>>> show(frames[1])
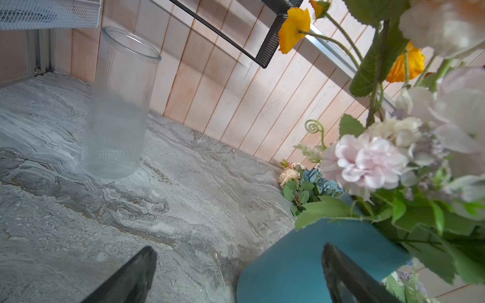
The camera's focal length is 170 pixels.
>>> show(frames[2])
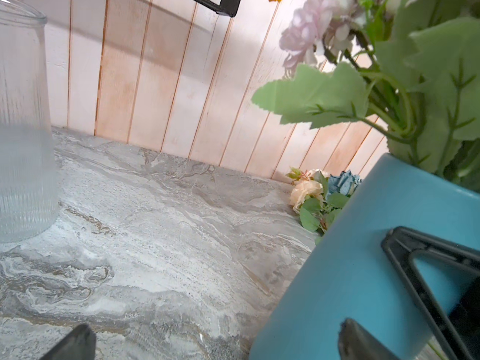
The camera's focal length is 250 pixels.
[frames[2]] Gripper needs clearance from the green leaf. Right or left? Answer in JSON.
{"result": "left"}
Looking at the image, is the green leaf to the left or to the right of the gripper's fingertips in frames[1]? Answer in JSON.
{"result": "right"}
